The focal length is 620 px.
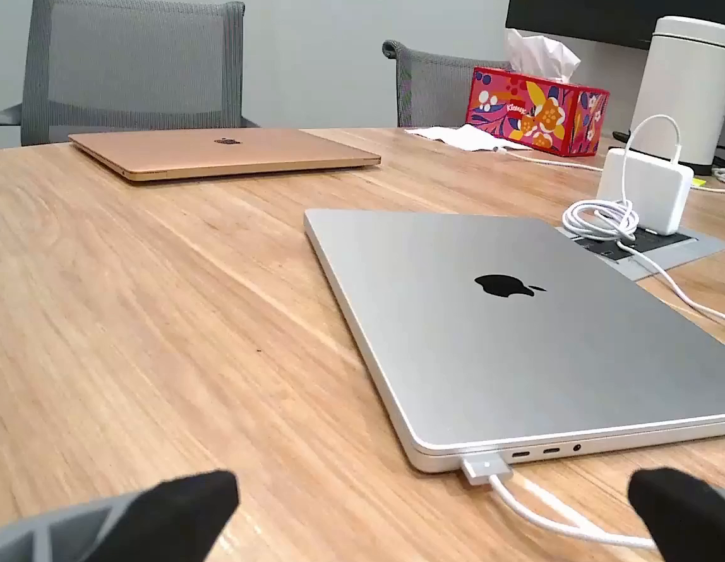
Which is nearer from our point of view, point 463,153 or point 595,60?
point 463,153

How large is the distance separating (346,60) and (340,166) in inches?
65.69

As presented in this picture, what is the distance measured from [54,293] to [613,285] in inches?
14.32

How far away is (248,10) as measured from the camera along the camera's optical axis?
2596mm

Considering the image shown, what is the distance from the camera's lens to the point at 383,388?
0.924 feet

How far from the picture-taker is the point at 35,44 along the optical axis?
1.294 m

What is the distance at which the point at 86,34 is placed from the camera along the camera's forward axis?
131.0 cm

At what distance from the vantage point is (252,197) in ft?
1.920

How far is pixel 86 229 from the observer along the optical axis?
0.466 meters

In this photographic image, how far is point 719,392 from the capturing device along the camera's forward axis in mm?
292

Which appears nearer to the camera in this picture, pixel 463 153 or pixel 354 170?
pixel 354 170

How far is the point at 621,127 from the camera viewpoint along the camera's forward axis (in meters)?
1.370

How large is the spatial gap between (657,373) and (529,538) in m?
0.141

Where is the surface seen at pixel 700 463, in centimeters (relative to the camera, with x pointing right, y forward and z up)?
(15.7, 26.2, -8.5)

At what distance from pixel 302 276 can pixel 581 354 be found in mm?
194

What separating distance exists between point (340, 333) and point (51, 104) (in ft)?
4.053

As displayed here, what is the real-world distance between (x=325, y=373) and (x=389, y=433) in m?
0.056

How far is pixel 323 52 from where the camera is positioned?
7.739ft

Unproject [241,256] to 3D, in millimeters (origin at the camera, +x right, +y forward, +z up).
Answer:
(-87, 446, 18)

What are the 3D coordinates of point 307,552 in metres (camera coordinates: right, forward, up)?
(-0.020, 0.203, -0.092)

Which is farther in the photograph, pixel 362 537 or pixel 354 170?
pixel 354 170

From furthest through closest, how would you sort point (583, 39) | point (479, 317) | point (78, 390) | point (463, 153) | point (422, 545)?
point (583, 39) > point (463, 153) > point (479, 317) > point (78, 390) > point (422, 545)

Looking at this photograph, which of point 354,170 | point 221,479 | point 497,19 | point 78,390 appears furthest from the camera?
point 497,19
